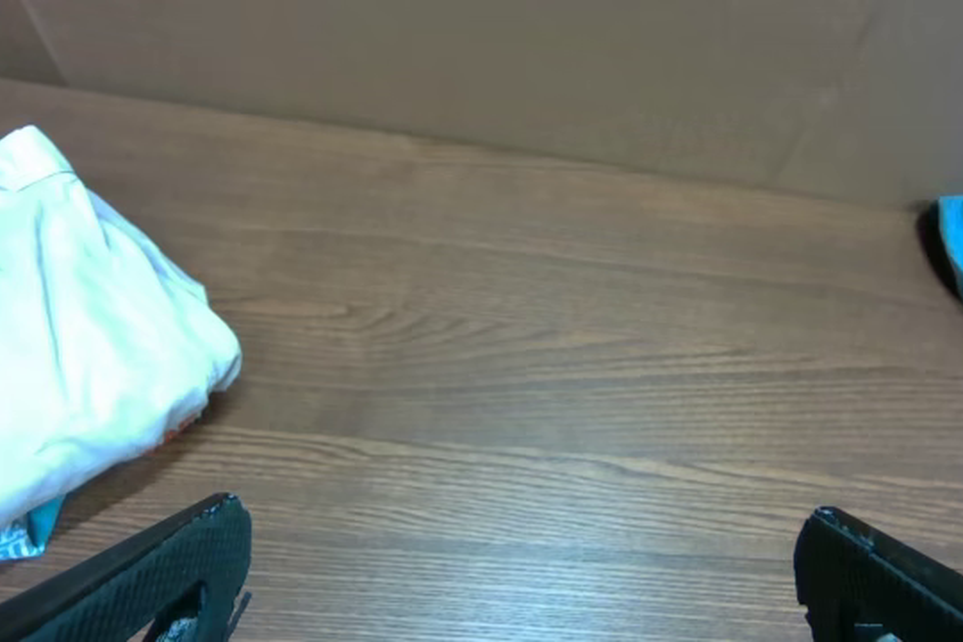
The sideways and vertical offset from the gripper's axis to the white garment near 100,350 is 0.249 meters to the left and 0.090 meters down.
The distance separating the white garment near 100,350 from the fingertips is 0.345 meters.
